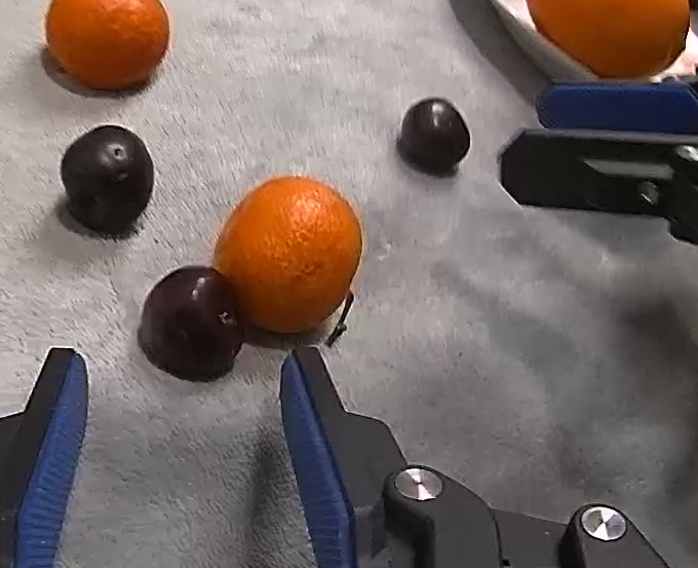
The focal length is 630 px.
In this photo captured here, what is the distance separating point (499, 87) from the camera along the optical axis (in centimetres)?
26.4

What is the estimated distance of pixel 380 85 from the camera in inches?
9.13

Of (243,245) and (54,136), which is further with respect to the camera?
(54,136)

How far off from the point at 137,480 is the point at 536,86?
24.3 cm

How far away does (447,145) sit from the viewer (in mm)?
206

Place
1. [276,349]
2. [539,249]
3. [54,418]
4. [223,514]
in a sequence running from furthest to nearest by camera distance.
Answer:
[539,249], [276,349], [223,514], [54,418]

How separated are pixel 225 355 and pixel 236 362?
0.010 metres

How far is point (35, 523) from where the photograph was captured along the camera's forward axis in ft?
0.242

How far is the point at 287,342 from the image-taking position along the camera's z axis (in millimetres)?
153

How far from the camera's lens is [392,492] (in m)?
0.085

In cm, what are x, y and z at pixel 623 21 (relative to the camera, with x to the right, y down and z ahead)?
(11.3, -9.5, 21.5)

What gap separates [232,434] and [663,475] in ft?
0.428

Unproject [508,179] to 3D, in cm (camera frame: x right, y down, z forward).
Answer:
(4.0, -2.5, 15.2)

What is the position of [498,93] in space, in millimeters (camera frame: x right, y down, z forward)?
(68, -79, 261)

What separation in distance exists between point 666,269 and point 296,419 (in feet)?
0.599

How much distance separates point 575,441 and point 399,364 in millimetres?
57

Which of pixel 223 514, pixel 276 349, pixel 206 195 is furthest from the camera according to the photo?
pixel 206 195

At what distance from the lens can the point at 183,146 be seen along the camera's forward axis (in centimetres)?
18.1

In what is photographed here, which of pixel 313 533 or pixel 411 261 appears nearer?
pixel 313 533

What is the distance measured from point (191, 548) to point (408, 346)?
0.250 feet

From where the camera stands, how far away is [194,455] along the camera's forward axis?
0.421ft

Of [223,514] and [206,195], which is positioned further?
[206,195]

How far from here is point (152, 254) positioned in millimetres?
156
